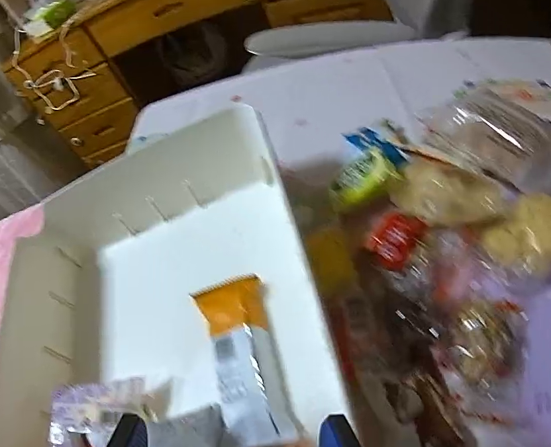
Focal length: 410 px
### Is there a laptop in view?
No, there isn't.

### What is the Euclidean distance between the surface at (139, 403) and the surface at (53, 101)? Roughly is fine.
1234 millimeters or so.

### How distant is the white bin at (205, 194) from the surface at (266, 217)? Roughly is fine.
They're about 66 millimeters apart.

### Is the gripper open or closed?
The gripper is open.

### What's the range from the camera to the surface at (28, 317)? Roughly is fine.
293 millimeters.

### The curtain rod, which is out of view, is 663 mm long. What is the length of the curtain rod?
663 mm

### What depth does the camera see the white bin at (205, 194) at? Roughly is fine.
375 millimeters or so.

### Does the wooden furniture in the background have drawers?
Yes, it does.

